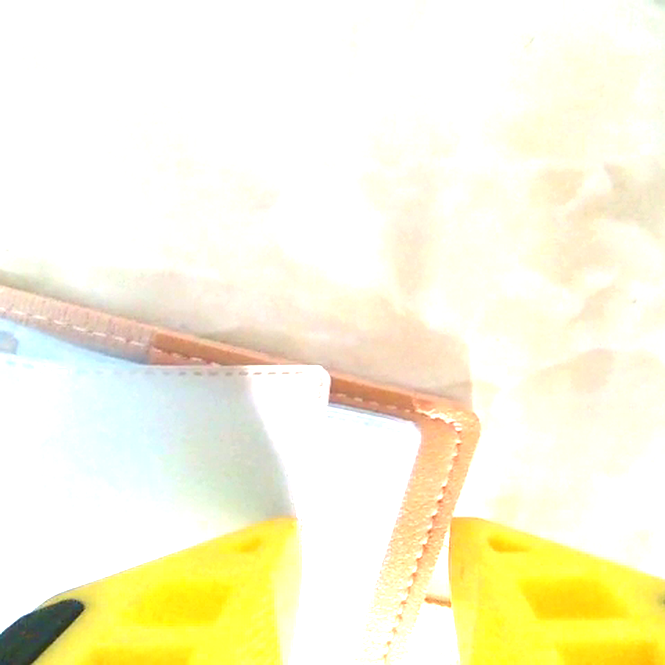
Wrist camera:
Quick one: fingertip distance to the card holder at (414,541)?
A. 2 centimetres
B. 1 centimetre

B

